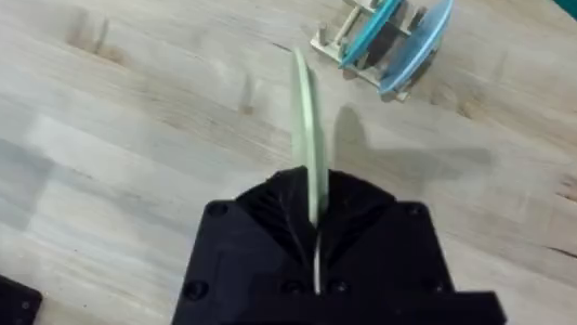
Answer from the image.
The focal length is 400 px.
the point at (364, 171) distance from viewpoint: 45.7 centimeters
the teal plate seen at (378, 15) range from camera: 34.0 centimeters
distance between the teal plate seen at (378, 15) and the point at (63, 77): 38.6 centimeters
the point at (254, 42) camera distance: 47.0 centimeters
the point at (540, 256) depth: 43.4 centimeters
